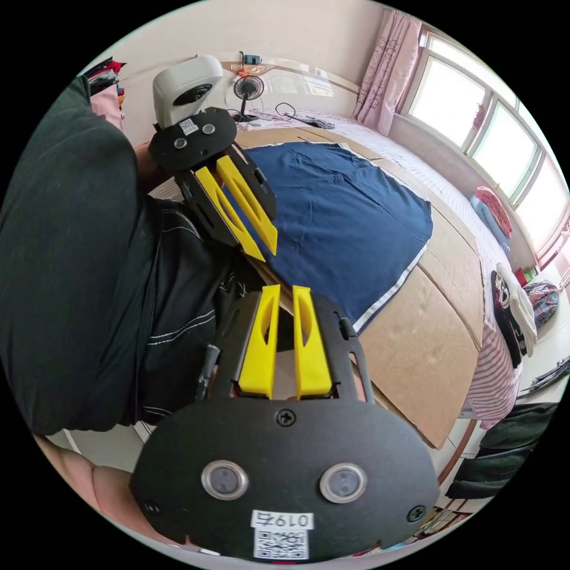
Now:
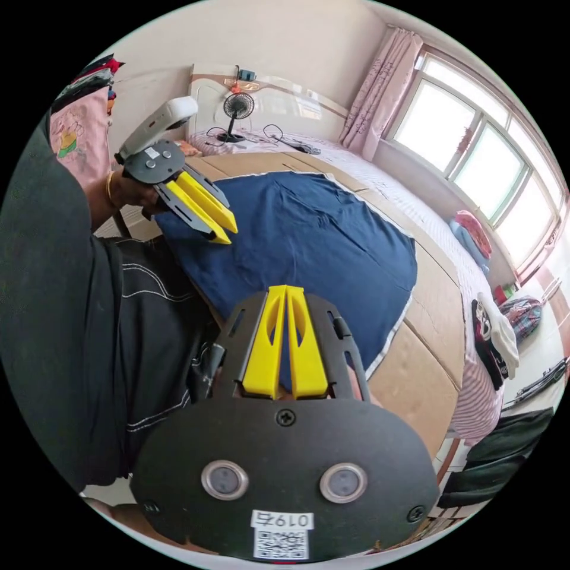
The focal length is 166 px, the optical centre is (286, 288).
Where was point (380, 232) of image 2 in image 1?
[395, 192]
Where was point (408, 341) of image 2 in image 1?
[426, 287]
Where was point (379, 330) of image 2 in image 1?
[393, 267]
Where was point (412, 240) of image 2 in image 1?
[428, 203]
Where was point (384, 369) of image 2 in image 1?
[402, 305]
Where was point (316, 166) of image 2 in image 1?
[331, 138]
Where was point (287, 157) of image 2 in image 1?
[301, 131]
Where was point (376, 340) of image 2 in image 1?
[390, 274]
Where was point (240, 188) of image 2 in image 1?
[259, 155]
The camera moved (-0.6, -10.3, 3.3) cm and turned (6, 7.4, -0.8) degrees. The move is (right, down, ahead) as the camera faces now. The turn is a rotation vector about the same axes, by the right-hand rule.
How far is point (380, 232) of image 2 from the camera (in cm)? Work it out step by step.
In image 1: (395, 192)
Lens distortion: too large to triangulate
Depth by eye ≈ 61.5 cm
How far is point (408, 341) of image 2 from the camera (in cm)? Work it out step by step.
In image 1: (426, 287)
Lens distortion: too large to triangulate
Depth by eye ≈ 35.6 cm
